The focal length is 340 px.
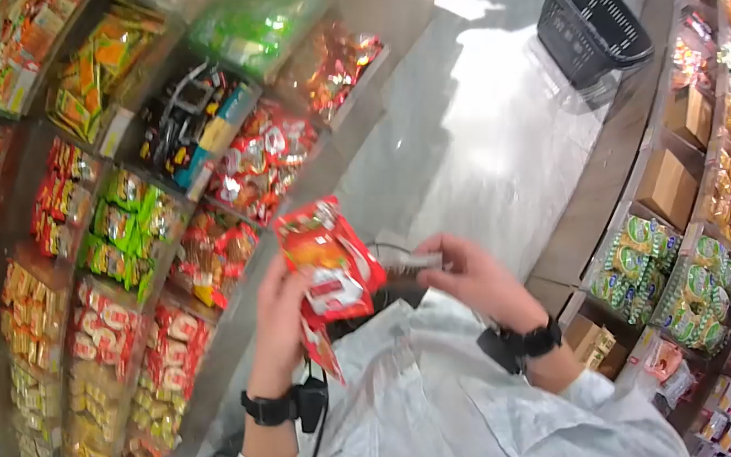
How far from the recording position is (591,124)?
1365mm

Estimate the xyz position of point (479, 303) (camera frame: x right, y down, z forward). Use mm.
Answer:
(127, 82, 357)

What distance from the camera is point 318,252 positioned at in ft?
1.144

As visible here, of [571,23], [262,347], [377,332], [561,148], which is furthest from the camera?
[561,148]

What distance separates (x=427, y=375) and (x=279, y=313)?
179 millimetres

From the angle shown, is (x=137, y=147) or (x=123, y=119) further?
(x=137, y=147)

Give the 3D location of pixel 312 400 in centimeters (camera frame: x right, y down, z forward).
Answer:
(-6.2, 19.0, 34.2)

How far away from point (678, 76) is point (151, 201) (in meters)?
1.729

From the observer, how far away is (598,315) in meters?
0.729

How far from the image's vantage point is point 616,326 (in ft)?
2.278

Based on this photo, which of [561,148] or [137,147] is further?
[561,148]

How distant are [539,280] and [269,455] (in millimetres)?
1275

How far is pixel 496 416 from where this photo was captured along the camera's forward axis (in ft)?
0.826

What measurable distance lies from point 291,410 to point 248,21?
79.0cm

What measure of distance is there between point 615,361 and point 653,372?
0.183 metres

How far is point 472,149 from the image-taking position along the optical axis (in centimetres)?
140.6

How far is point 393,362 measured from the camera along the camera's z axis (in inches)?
16.03

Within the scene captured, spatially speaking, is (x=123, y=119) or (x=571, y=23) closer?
(x=123, y=119)

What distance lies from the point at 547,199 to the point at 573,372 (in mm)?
1227

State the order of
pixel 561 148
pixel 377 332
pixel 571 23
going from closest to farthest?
1. pixel 377 332
2. pixel 571 23
3. pixel 561 148

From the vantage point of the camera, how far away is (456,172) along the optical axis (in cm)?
139.9

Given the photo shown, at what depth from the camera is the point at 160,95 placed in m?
0.645

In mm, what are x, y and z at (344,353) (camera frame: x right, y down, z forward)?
(-34, 189, 495)
